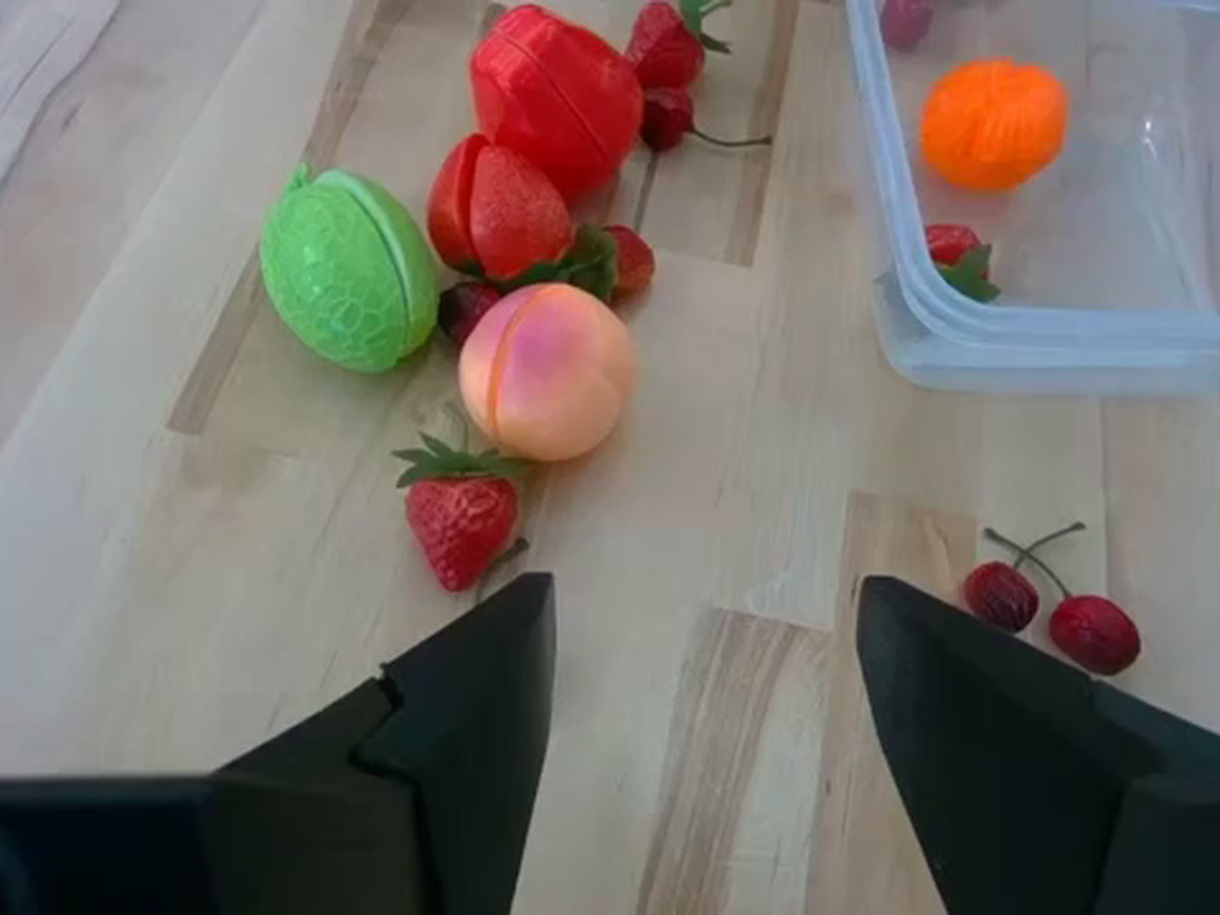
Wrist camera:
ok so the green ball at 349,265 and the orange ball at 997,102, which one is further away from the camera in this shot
the orange ball
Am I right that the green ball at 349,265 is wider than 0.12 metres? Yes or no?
no
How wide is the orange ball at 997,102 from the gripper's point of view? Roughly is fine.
0.05 metres
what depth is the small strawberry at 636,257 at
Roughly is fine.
0.29 metres
